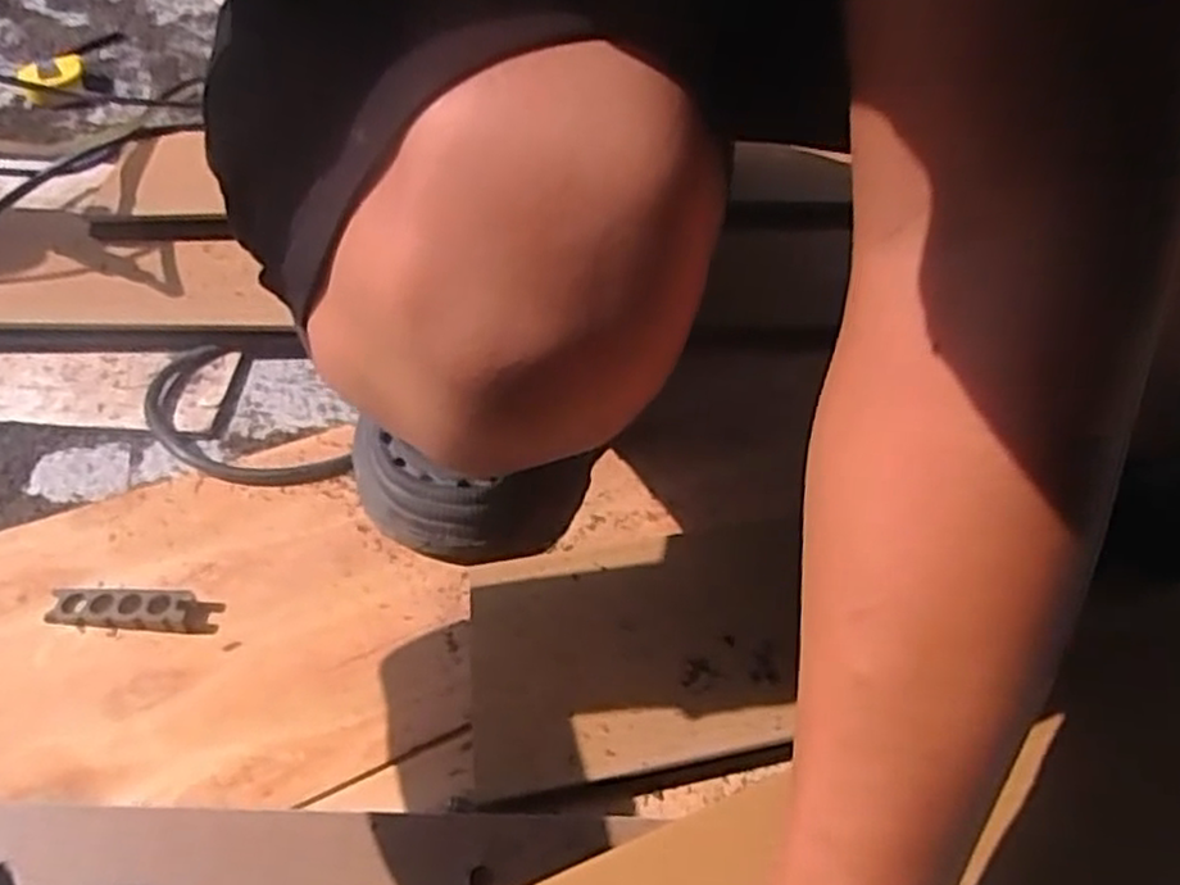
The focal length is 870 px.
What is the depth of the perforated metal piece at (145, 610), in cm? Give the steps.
Endpoints: (55, 598), (223, 610)
Actual span ≈ 10.8 cm
Apparent span = √((223 - 55)² + (610 - 598)²) = 168 px
Depth = focal length · actual span / apparent span = 870 · 10.8 / 168 = 55.9 cm
